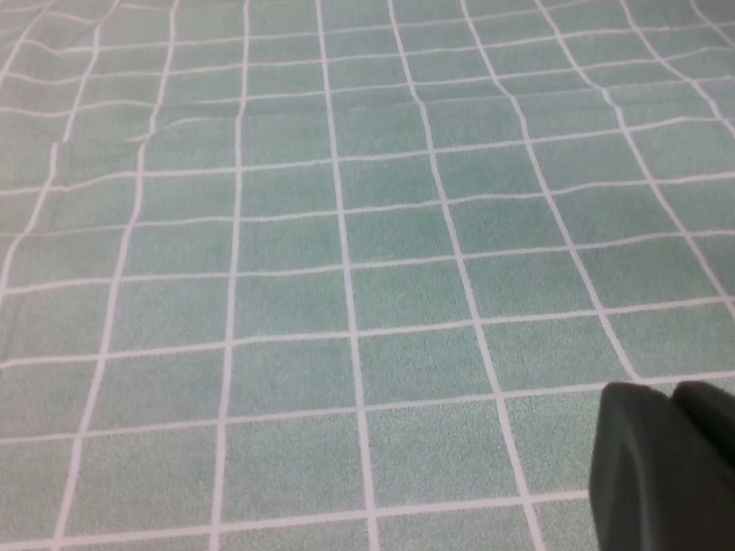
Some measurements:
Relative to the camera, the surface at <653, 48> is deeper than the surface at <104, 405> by 17.9 centimeters.
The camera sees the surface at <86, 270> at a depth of 33.7 centimeters.
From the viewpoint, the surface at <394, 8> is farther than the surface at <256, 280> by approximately 19.9 centimeters.
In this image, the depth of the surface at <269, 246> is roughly 34.3 centimeters.
